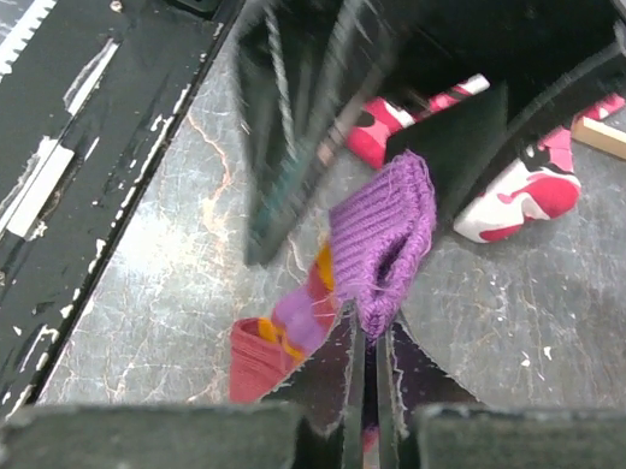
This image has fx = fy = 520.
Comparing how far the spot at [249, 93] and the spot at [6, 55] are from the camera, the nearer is the spot at [249, 93].
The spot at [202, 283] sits 385 millimeters from the camera.
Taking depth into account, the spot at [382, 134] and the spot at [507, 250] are 153 millimeters apart.
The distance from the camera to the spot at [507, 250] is 449 millimeters.
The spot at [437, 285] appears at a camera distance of 422 millimeters.
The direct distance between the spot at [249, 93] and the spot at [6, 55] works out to 313 millimeters.
